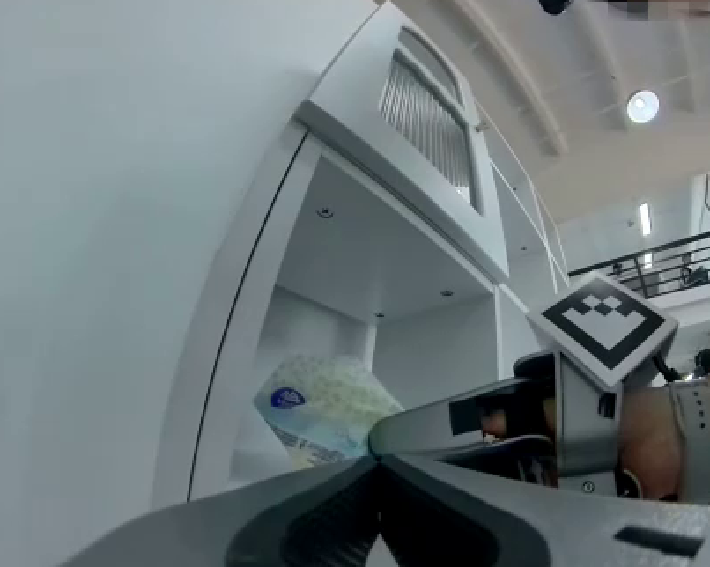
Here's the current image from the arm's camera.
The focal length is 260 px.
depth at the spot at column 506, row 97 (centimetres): 333
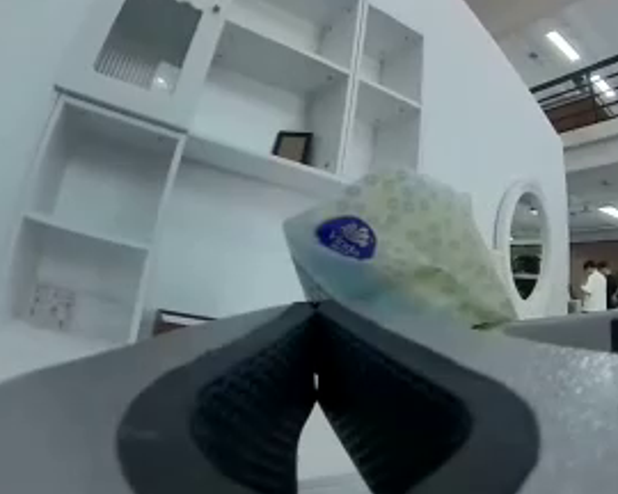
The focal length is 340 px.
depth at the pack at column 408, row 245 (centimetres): 14
